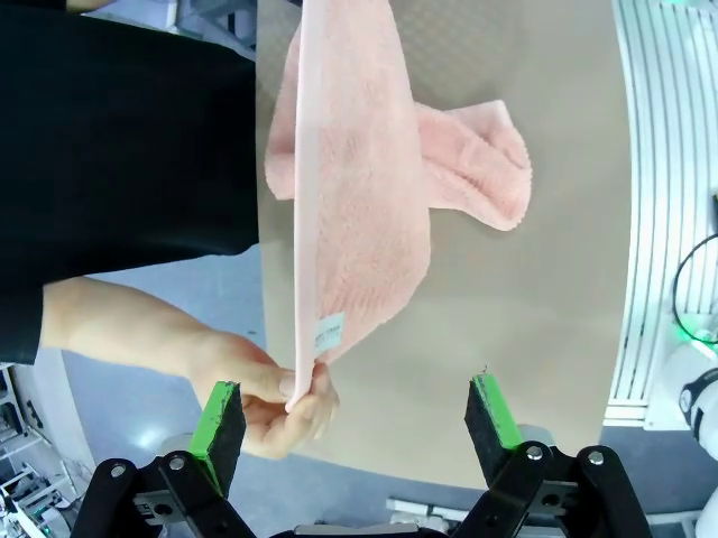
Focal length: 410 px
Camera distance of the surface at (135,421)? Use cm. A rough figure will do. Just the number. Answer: 237
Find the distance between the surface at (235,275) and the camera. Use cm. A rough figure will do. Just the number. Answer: 184
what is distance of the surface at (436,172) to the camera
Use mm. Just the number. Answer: 534
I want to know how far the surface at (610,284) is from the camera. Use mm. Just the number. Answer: 508
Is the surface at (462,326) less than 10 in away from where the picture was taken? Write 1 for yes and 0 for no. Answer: 0
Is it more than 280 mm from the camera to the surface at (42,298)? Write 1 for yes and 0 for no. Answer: 1
